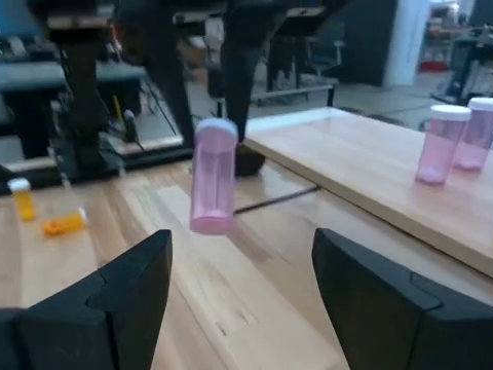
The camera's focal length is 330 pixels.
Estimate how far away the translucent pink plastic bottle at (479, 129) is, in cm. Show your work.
Real size: about 6.4 cm
Opposite edges: (466, 169), (490, 98)
Apparent size = sqrt((490 - 466)^2 + (169 - 98)^2) = 75 px
Depth = focal length * real size / apparent size = 330 * 6.4 / 75 = 28.2 cm
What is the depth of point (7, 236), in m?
0.49
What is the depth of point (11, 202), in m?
0.59
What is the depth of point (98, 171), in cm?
65.9
